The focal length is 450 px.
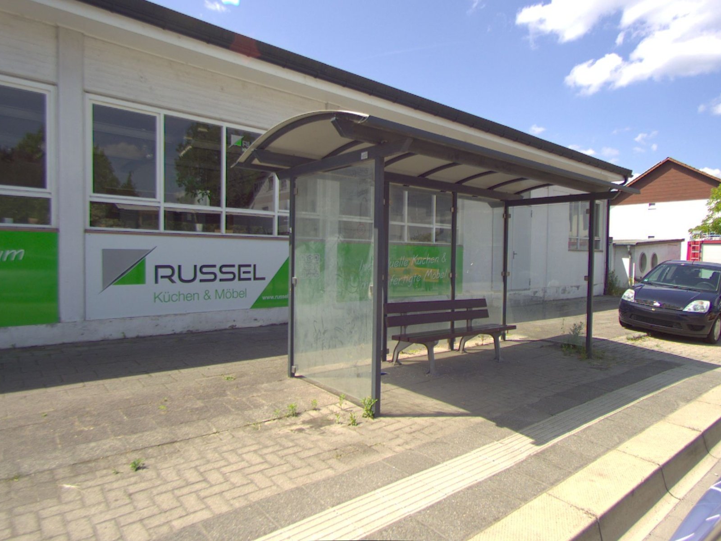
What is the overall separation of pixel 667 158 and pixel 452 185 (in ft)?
127

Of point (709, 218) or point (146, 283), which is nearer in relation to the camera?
point (146, 283)

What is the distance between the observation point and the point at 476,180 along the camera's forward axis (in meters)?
6.70

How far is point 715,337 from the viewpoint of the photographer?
8.13m

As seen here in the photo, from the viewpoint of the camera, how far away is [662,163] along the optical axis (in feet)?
120

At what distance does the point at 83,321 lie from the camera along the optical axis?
21.2ft

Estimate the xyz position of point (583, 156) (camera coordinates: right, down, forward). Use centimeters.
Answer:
(733, -360, 1457)

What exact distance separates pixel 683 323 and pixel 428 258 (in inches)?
209

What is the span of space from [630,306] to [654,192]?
115 feet

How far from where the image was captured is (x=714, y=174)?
111 feet

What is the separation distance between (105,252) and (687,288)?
33.7 feet

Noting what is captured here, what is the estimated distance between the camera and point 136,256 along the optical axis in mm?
6924

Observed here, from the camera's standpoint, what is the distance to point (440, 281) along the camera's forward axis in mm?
11456

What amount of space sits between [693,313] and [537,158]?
19.2 feet

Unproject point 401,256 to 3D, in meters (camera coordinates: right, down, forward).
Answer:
(0.97, -0.32, 10.50)

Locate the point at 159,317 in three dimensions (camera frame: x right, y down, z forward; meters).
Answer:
(-3.19, 0.72, 7.14)

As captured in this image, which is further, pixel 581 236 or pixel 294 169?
pixel 581 236

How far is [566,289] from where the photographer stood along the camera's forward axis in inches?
612

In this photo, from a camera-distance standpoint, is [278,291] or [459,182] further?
[278,291]

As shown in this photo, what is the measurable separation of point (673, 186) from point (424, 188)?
39052 millimetres

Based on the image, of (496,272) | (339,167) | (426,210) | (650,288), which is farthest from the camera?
(426,210)

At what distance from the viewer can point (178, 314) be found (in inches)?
288

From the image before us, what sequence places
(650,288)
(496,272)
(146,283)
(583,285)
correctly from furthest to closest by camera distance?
(583,285), (496,272), (650,288), (146,283)
